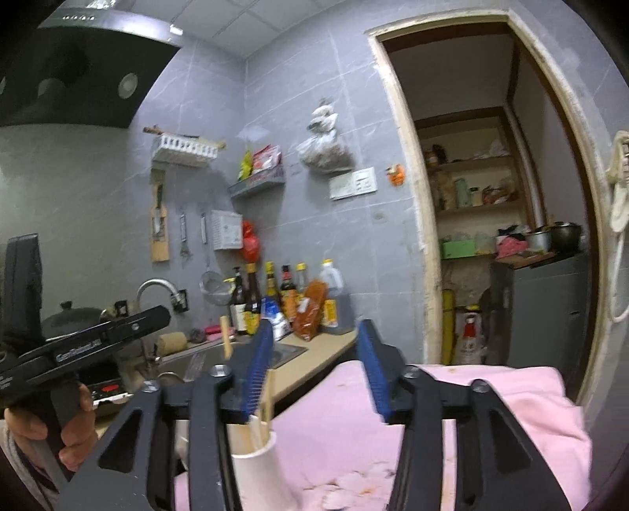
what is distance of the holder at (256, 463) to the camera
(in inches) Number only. 5
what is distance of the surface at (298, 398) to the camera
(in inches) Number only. 19
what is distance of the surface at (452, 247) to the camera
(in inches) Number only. 64
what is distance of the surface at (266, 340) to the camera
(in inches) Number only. 4
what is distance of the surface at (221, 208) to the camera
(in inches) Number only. 39
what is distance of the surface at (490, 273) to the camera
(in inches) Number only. 47
